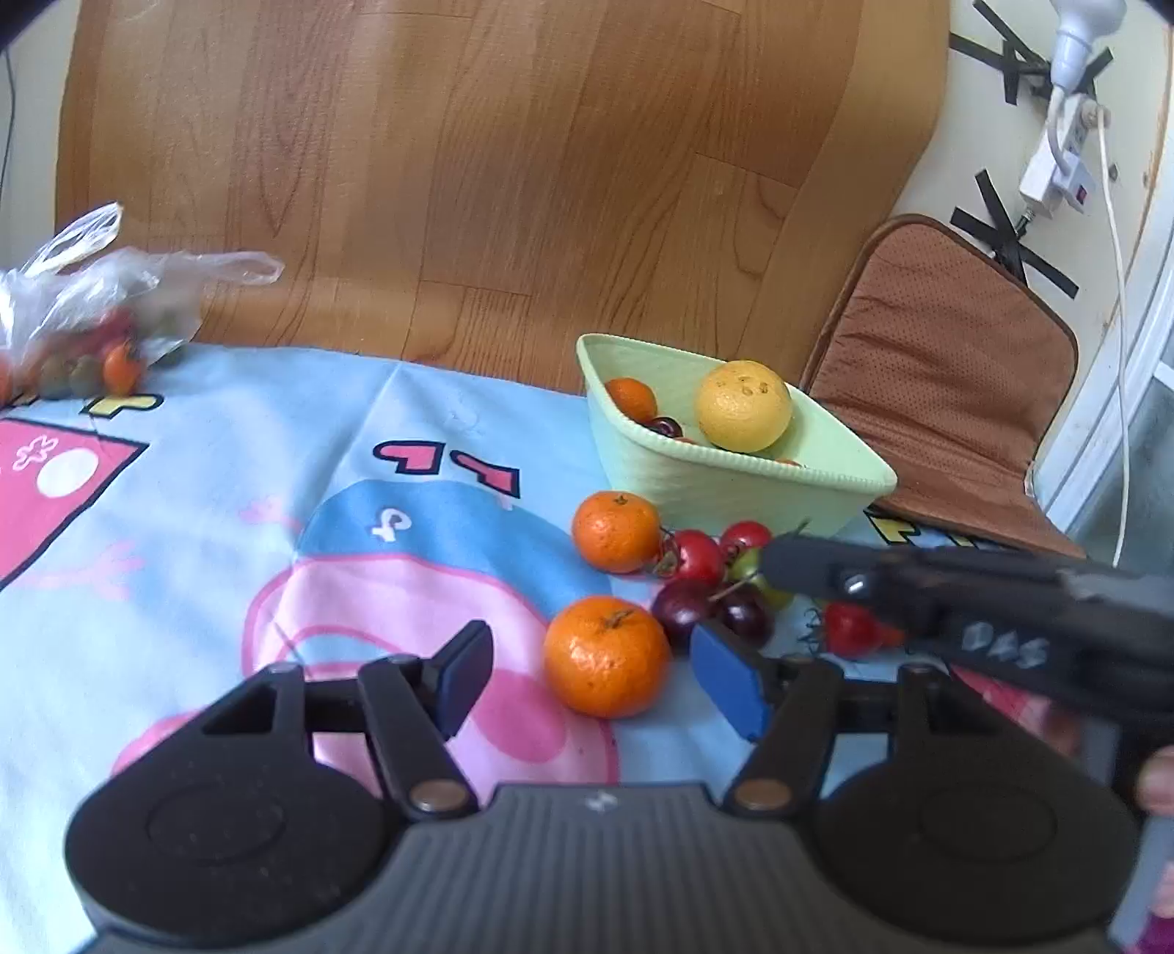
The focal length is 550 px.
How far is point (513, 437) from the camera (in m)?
0.312
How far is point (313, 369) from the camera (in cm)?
31.8
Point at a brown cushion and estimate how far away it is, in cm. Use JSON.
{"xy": [939, 359], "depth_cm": 43.4}
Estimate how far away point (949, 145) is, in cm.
33.1
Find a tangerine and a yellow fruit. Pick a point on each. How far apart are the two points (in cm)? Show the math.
Tangerine: pixel (605, 650), depth: about 15.9 cm
Yellow fruit: pixel (743, 402), depth: about 33.7 cm
Difference in the image plane: about 14.1 cm
Depth difference = 33.7 - 15.9 = 17.8 cm
Total distance = sqrt(difference in the image plane^2 + depth difference^2) = sqrt(14.1^2 + 17.8^2) = 22.7 cm
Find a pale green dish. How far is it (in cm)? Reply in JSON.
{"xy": [698, 485], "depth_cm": 24.5}
